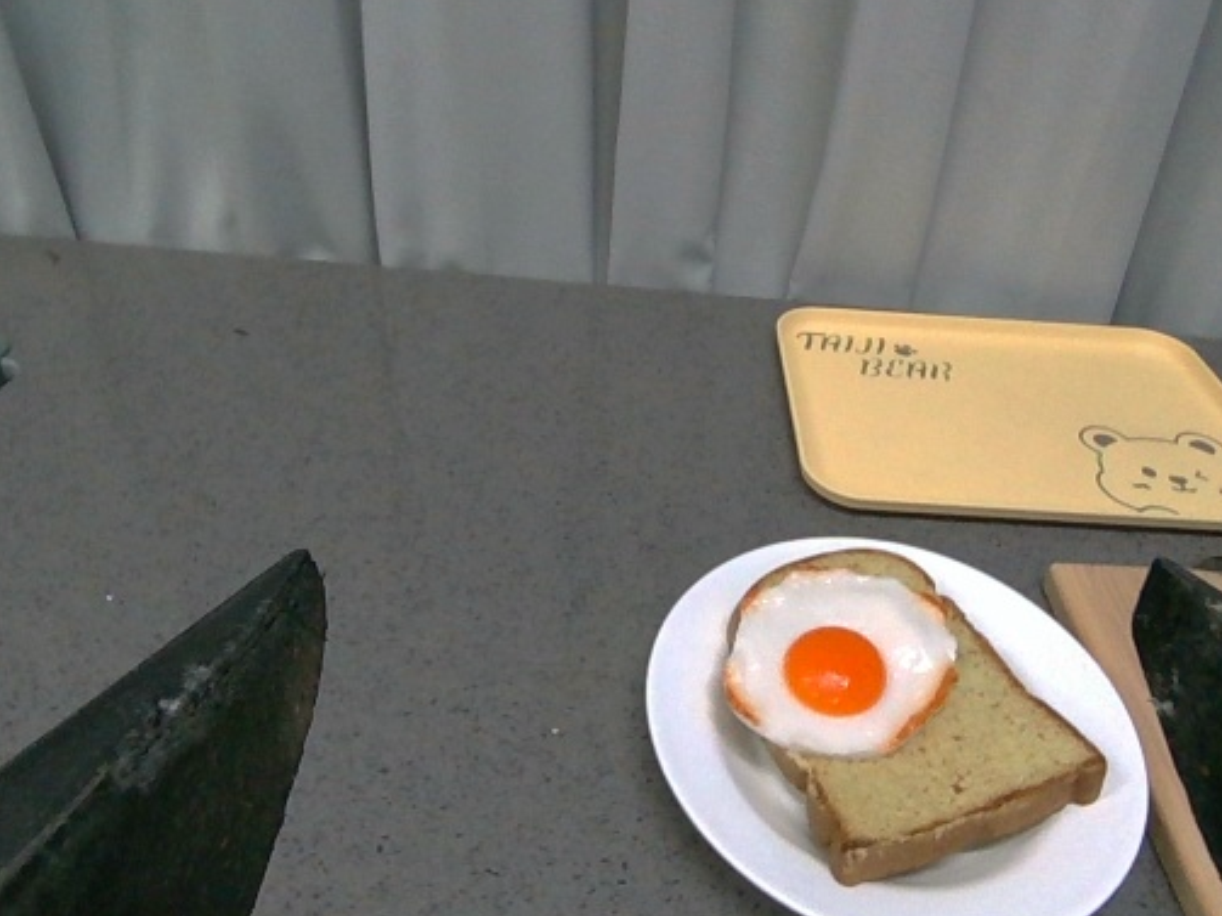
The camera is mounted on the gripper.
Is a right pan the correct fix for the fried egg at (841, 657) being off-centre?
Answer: yes
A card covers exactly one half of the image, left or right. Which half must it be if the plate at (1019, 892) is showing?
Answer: left
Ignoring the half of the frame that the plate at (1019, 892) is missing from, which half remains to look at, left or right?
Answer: right
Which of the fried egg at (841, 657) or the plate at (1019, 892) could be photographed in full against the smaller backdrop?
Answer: the fried egg
